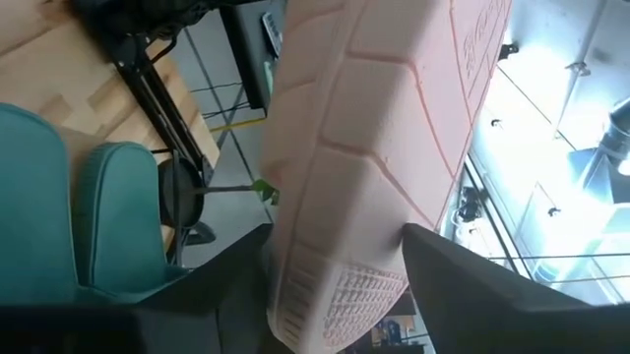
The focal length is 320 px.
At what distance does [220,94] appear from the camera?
89.08 inches

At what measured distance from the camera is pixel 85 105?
0.467 m

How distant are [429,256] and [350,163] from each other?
0.035m

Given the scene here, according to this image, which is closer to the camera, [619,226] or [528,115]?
[619,226]

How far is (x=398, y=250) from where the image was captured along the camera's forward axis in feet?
0.361

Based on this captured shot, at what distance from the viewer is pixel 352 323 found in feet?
0.360

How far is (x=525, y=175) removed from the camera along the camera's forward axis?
3052 millimetres

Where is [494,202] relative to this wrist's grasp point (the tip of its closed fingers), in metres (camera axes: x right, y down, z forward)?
(2.001, 0.234, 3.387)

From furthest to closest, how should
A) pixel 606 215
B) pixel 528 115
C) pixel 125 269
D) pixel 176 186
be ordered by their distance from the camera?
pixel 528 115
pixel 606 215
pixel 176 186
pixel 125 269

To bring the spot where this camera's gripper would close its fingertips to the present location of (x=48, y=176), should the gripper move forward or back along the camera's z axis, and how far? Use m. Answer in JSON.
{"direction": "forward", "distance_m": 0.113}

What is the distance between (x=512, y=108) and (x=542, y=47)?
601mm

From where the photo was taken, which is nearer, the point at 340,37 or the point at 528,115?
the point at 340,37

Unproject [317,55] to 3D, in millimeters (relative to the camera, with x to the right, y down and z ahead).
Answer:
(1, -33, 86)

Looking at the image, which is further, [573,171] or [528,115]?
[528,115]

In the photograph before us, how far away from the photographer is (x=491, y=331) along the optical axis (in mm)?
64

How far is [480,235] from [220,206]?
2.977 m

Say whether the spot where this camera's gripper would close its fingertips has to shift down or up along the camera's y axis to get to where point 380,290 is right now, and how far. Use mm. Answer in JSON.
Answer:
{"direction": "down", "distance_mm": 22}

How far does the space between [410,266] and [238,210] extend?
2.957 meters

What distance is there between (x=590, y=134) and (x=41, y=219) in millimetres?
3162

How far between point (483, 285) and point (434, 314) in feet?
0.080

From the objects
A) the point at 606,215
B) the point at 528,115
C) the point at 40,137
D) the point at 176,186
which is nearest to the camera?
the point at 40,137

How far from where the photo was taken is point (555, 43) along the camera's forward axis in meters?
2.523

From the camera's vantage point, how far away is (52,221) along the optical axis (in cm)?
22.0

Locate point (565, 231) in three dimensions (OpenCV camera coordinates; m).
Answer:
(2.105, 0.436, 2.622)

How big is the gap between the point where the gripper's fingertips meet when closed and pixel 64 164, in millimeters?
234

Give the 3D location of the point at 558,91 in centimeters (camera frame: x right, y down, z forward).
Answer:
(200.2, -71.0, 256.3)

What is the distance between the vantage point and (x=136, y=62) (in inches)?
21.03
